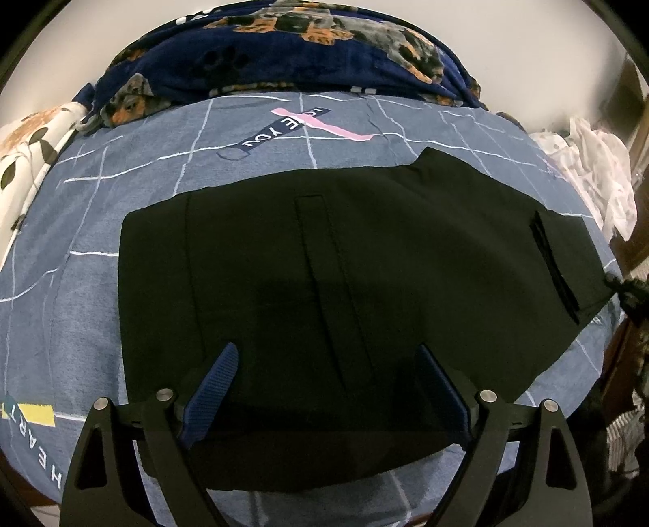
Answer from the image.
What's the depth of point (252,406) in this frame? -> About 10 cm.
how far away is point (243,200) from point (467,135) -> About 38 cm.
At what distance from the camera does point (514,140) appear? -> About 39 cm.
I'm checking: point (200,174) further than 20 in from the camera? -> Nope.
